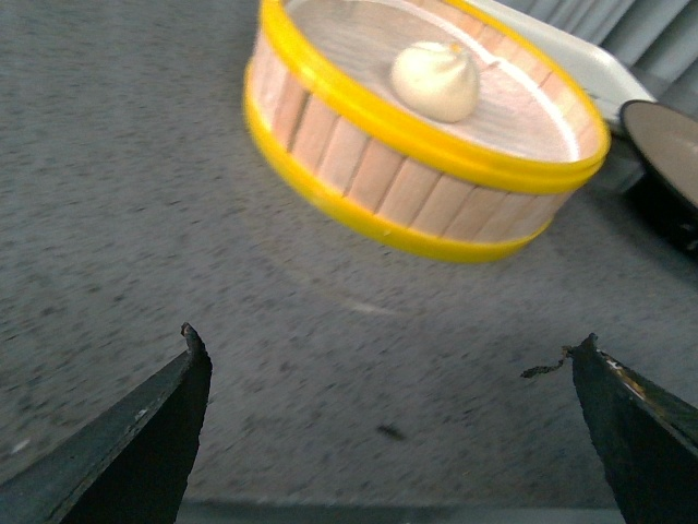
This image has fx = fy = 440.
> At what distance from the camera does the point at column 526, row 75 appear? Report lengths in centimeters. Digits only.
33
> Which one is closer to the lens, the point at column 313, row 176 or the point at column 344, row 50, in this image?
point at column 313, row 176
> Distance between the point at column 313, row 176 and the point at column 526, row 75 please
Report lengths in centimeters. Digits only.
21
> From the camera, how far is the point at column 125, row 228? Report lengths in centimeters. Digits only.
18
